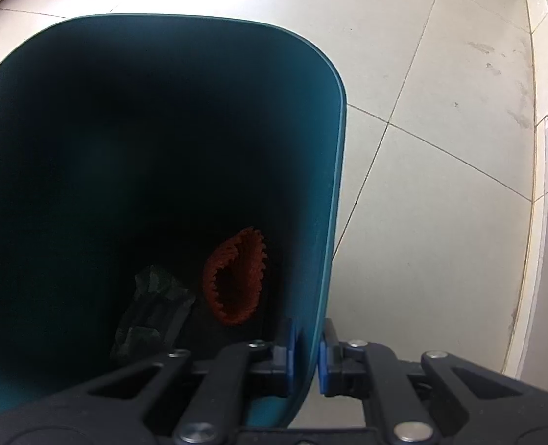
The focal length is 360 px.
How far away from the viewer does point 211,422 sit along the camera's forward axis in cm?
5.9

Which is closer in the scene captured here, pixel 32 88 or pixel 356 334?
pixel 32 88

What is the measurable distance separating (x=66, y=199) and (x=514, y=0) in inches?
46.65

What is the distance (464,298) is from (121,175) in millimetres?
412

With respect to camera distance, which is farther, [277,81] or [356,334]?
[356,334]

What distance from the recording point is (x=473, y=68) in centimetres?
58.3

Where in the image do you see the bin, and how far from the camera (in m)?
(129,144), 0.242 m

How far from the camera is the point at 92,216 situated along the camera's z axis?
26.6cm

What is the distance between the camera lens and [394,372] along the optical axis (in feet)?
0.252

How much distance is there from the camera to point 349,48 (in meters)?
0.563

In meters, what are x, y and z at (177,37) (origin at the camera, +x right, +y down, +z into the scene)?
(-0.053, -0.097, 0.169)

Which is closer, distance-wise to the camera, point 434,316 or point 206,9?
point 434,316

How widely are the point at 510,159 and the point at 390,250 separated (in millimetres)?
293

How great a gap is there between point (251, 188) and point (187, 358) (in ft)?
0.621

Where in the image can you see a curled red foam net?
[236, 283]

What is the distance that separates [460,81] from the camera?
0.561 m

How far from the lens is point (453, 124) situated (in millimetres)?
519

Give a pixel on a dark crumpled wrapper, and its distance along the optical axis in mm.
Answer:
[153,310], 350 mm

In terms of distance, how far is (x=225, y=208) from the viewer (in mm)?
305

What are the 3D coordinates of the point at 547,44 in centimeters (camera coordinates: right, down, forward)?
(59.3, -41.7, 56.9)
